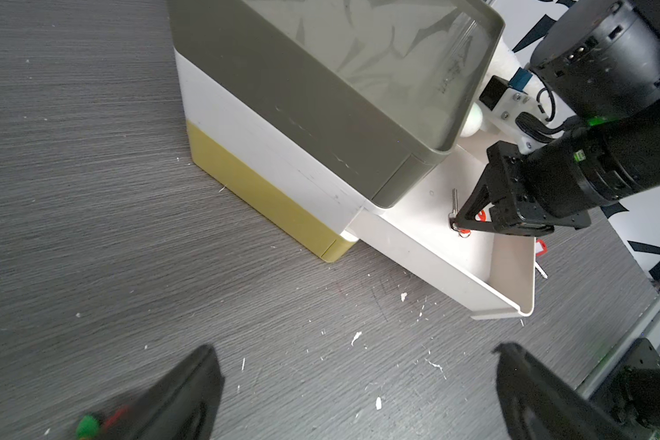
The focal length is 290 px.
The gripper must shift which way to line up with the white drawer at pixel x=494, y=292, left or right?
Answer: I'd say right.
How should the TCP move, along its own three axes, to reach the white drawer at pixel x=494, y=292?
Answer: Go 11.8 centimeters to the right, 9.2 centimeters down and 12.4 centimeters forward.
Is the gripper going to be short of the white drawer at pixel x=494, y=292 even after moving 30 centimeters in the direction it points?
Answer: Nope
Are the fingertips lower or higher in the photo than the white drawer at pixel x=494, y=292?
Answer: In the photo, the fingertips appear lower than the white drawer at pixel x=494, y=292.
